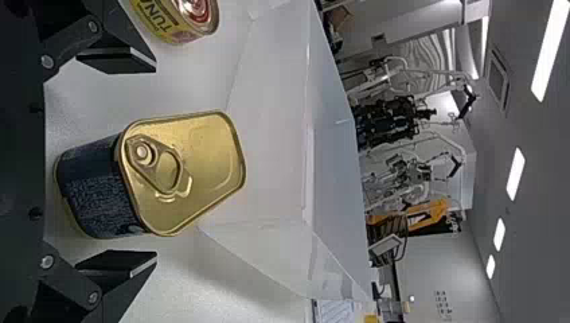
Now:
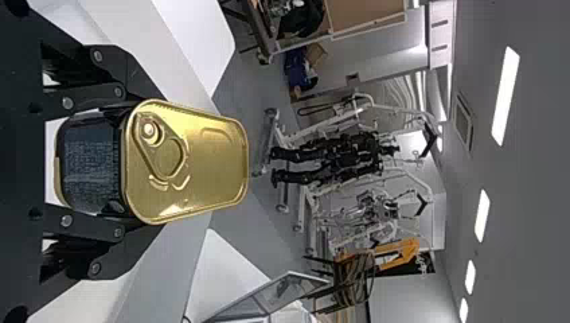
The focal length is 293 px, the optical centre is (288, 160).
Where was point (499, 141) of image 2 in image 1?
[539, 97]
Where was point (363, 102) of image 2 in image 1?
[395, 66]
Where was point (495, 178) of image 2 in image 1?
[532, 136]
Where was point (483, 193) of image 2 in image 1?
[517, 151]
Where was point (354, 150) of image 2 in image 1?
[389, 115]
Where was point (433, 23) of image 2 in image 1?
out of view
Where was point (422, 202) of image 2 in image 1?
[456, 163]
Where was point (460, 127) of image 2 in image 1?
[494, 84]
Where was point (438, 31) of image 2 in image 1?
out of view
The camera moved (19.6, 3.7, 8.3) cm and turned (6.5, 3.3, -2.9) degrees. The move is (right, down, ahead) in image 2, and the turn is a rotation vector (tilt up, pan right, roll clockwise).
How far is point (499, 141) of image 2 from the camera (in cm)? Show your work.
In image 1: (539, 97)
Lens distortion: small
Without the rotation = (539, 97) rotated by (-6.5, -3.3, 2.9) degrees = (510, 145)
Parallax in x = 510 - 499 = 11 px
Pixels from centre = 510 - 288 = 222 px
Depth = (focal length * move right - pixels from centre * move ahead) / parallax = (293 * 19.6 - 222 * 8.3) / 11 = (5742.8 - 1842.6) / 11 = 3900.2 / 11 = 354.6 cm
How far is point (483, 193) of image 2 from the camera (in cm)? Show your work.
In image 1: (517, 151)
Lens distortion: small
Without the rotation = (517, 151) rotated by (-6.5, -3.3, 2.9) degrees = (491, 195)
Parallax in x = 491 - 483 = 8 px, too small to triangulate
Depth by eye ~ 424.0 cm
